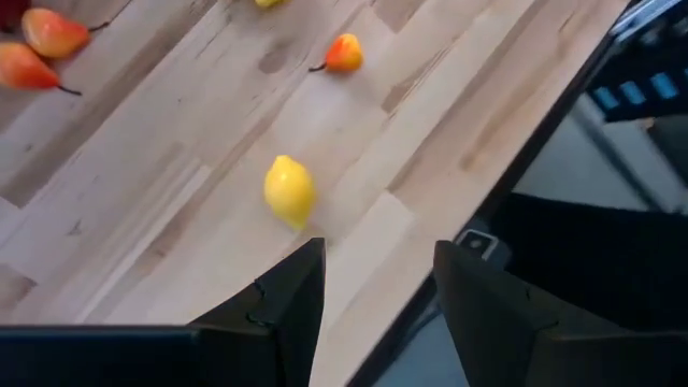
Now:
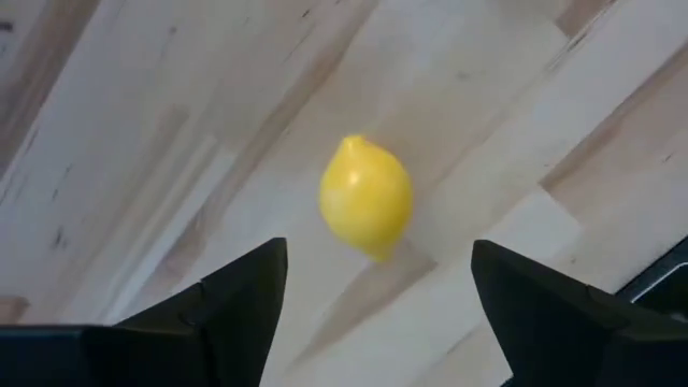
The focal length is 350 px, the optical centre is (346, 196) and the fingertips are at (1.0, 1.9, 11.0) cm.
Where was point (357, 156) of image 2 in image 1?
[285, 165]
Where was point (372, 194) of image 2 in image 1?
[295, 186]
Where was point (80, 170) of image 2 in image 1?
[103, 180]
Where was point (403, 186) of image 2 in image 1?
[310, 182]
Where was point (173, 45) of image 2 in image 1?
[178, 108]
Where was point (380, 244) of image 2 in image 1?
[301, 217]
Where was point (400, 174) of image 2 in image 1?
[309, 177]
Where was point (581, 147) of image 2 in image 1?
[405, 168]
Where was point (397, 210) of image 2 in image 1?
[307, 194]
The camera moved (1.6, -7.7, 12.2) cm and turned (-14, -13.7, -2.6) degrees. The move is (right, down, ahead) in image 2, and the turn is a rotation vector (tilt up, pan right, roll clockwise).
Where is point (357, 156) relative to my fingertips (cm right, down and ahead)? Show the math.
In image 1: (285, 165)
Lens distortion: small
With the camera's turn undone = (285, 165) rotated by (14, 13.7, 2.6) degrees = (372, 75)
Parallax in y = 75 - 156 = -81 px
Pixels from centre = 75 - 196 = -121 px
Depth = (focal length * move down - pixels from centre * move ahead) / parallax = (350 * (-7.7) - (-121) * 12.2) / (-81) = (-2695 - (-1476.2)) / (-81) = -1218.8 / (-81) = 15.0 cm
Right of the camera = (x - centre x) * depth / focal length = (357 - 346) * 15.0 / 350 = 0.5 cm
Down from the camera = (y - centre y) * depth / focal length = (156 - 196) * 15.0 / 350 = -1.7 cm
Offset = (right, down, depth) - fingertips = (0.5, -1.7, 15.0) - (1.0, 1.9, 11.0) = (-0.5, -3.6, 4.0) cm
Between the fingers? no
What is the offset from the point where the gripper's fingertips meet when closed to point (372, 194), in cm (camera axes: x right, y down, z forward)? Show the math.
In image 1: (295, 186)
Lens distortion: small
With the camera's turn undone = (295, 186) rotated by (14, 13.7, 2.6) degrees = (382, 98)
Parallax in y = 98 - 194 = -96 px
Pixels from centre = 98 - 196 = -98 px
Depth = (focal length * move down - pixels from centre * move ahead) / parallax = (350 * (-7.7) - (-98) * 12.2) / (-96) = (-2695 - (-1195.6)) / (-96) = -1499.4 / (-96) = 15.6 cm
Right of the camera = (x - centre x) * depth / focal length = (372 - 346) * 15.6 / 350 = 1.2 cm
Down from the camera = (y - centre y) * depth / focal length = (194 - 196) * 15.6 / 350 = -0.1 cm
Offset = (right, down, depth) - fingertips = (1.2, -0.1, 15.6) - (1.0, 1.9, 11.0) = (0.2, -2.0, 4.6) cm
Between the fingers? no
